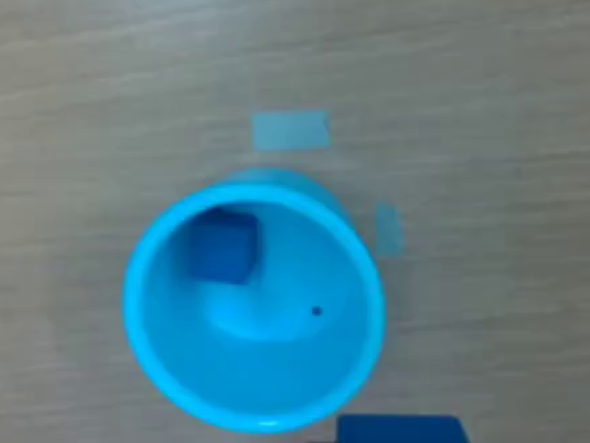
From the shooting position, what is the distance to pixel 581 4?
340 mm

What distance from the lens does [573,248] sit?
36.8cm

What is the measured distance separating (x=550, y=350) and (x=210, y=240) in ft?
0.537

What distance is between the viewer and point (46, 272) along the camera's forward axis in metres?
0.387

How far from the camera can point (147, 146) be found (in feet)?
1.204

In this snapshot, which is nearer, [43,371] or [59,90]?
[59,90]

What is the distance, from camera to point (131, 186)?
37.2cm

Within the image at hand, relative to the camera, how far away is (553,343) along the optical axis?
1.249 feet

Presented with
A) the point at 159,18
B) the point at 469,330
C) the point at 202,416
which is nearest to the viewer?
the point at 202,416

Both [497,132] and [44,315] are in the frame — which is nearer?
[497,132]

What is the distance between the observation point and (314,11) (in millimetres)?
347

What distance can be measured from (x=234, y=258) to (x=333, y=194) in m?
0.056

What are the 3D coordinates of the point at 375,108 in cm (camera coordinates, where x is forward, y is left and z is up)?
(35.6, -3.5, 4.9)

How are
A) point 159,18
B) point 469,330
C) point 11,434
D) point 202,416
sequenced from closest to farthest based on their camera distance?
point 202,416, point 159,18, point 469,330, point 11,434

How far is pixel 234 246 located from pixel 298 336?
2.32 inches

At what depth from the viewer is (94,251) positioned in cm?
38.2

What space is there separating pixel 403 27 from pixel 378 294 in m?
0.119

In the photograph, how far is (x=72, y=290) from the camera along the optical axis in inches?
15.28

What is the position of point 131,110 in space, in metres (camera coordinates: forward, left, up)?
(0.363, 0.074, 0.050)

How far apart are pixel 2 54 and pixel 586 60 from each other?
9.88 inches

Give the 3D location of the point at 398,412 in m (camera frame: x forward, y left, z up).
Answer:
(0.395, -0.049, -0.091)

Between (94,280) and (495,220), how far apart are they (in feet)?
0.616

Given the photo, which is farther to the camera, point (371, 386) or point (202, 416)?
point (371, 386)
